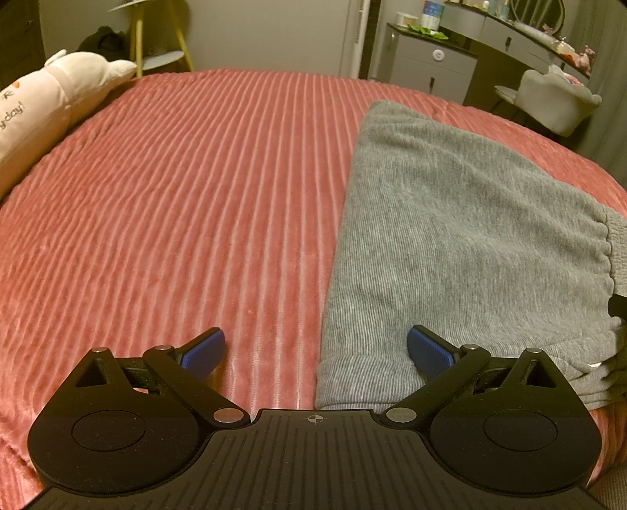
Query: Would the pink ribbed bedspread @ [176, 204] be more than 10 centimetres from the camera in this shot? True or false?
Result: True.
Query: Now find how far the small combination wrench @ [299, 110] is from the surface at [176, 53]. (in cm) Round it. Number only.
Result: Not found.
